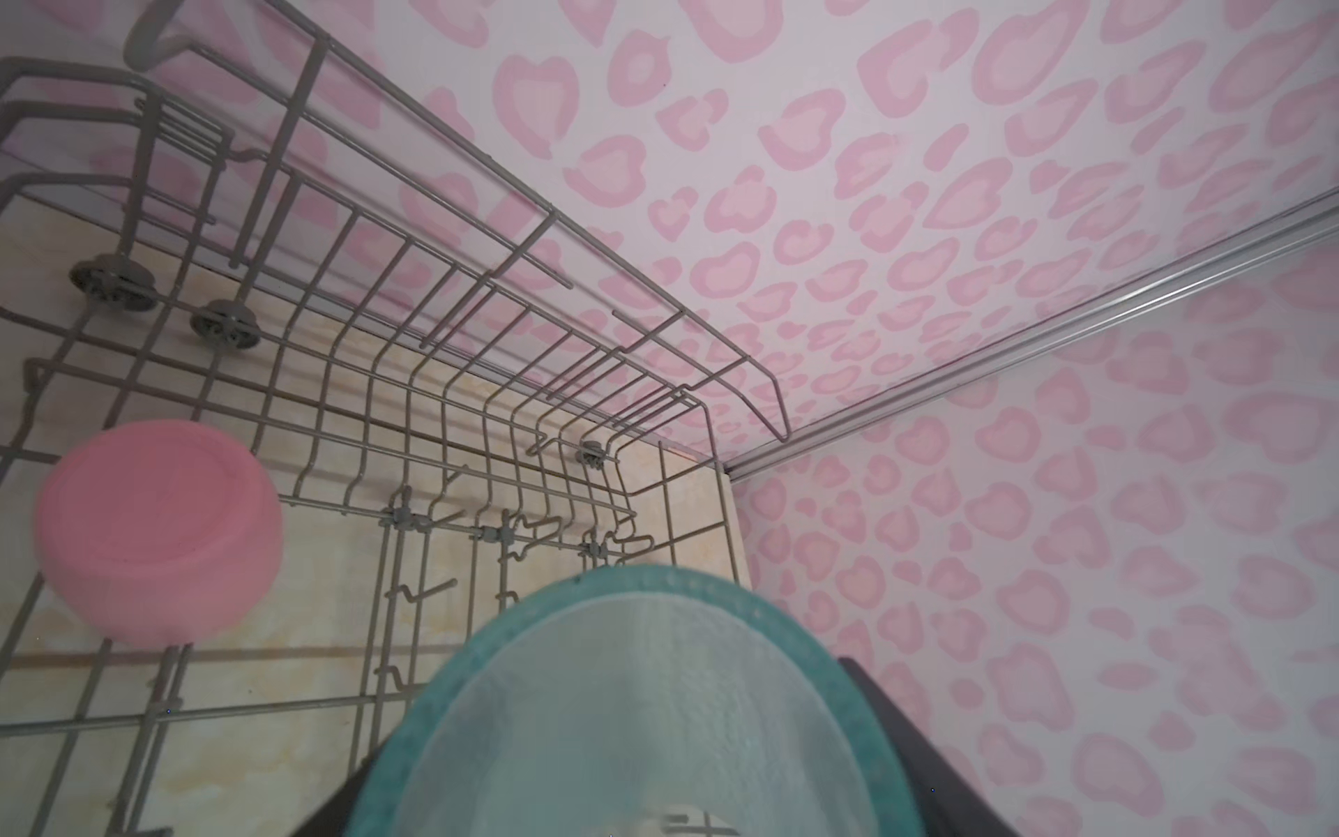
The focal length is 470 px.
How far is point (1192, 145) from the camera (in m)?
0.428
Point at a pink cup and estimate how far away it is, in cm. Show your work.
Location: (159, 529)
Edges: (148, 420), (170, 646)
Size in the image = sqrt((170 - 148)^2 + (646 - 420)^2) = 227 px
Physical size ≈ 8.5 cm
Depth = focal length * physical size / size in the image = 470 * 8.5 / 227 = 17.6 cm
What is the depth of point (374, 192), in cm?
35.1
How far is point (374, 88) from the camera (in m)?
0.296
